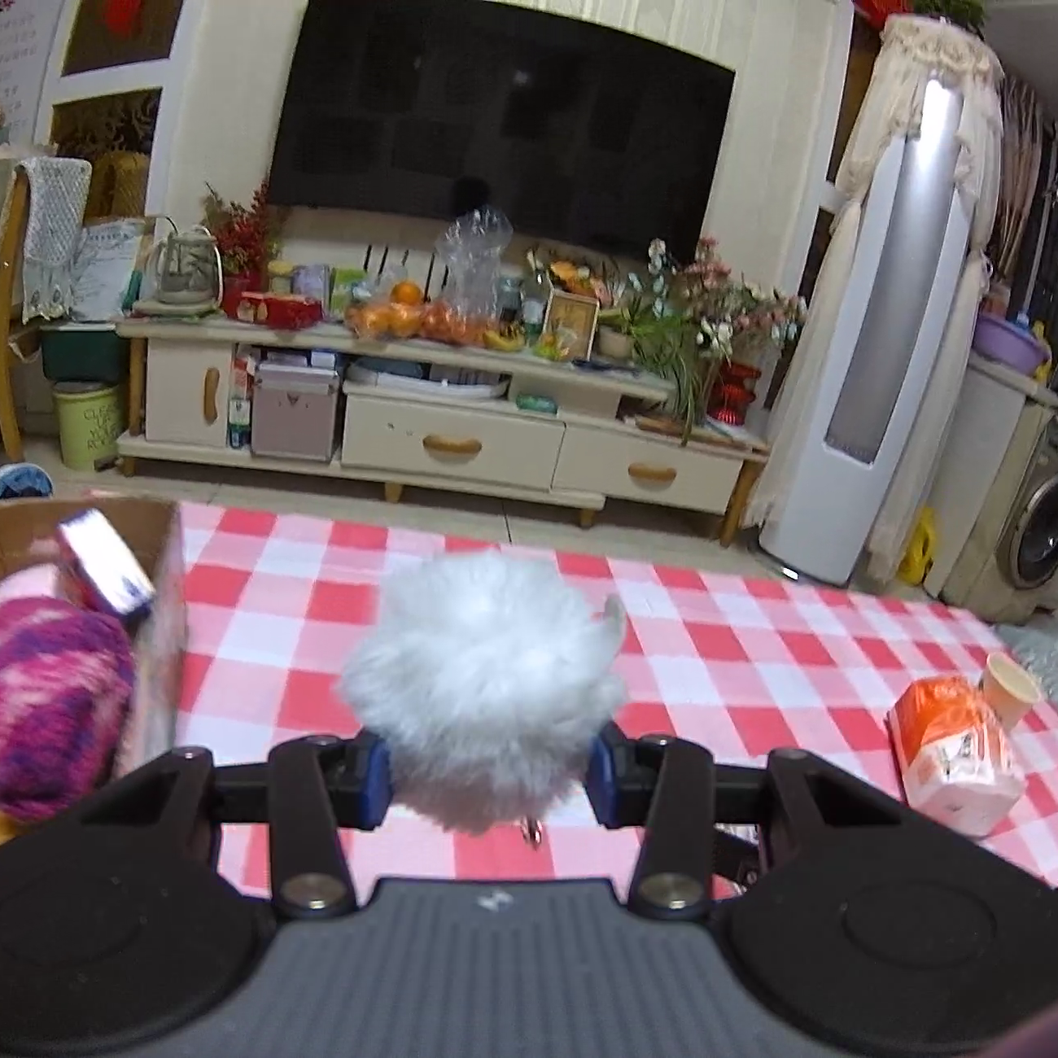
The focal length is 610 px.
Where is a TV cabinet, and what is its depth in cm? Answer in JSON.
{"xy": [449, 439], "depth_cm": 135.2}
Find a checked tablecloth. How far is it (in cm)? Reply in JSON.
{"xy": [742, 644], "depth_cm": 48.4}
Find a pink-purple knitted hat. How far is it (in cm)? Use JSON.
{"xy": [50, 692], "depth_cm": 13.9}
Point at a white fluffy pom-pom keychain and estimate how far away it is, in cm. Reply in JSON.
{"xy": [482, 692], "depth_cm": 11.4}
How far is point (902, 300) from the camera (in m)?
1.119
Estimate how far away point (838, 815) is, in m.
0.075
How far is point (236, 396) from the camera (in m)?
1.262
